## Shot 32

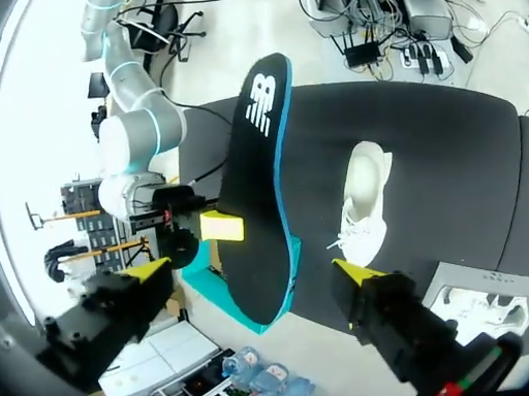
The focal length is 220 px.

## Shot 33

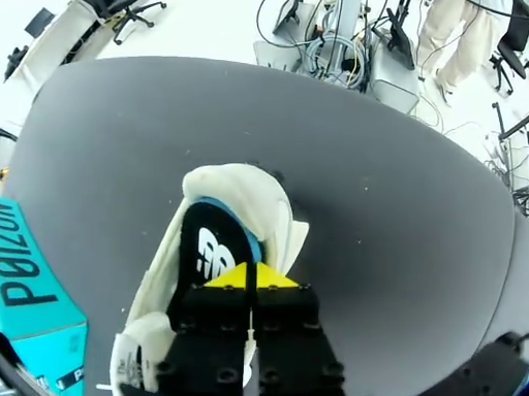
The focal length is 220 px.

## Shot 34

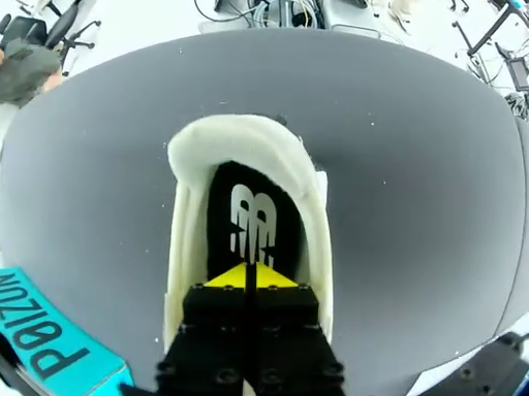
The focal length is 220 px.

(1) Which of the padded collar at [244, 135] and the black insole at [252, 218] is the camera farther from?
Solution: That would be the black insole.
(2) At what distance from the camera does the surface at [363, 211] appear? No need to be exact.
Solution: That's 17 centimetres.
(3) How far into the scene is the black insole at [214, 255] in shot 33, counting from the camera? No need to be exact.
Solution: Somewhere near 12 centimetres.
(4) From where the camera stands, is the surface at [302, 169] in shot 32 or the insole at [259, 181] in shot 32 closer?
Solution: The insole at [259, 181] in shot 32.
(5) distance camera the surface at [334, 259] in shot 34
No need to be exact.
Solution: Approximately 17 centimetres.
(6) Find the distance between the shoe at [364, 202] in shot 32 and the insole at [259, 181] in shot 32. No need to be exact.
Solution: Just about 29 centimetres.
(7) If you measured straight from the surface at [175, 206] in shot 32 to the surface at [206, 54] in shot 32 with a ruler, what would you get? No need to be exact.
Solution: It's about 215 centimetres.
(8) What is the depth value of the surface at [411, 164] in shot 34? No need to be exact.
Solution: Maybe 16 centimetres.
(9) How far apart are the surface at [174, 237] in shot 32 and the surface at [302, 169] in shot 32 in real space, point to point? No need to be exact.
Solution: Looks like 40 centimetres.
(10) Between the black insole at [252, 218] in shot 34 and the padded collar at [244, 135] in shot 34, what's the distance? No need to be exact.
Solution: 6 centimetres
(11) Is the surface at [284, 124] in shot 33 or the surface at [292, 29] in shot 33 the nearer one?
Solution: I'd say the surface at [284, 124] in shot 33.
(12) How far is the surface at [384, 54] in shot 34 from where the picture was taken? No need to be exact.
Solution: Roughly 17 centimetres from the viewpoint.
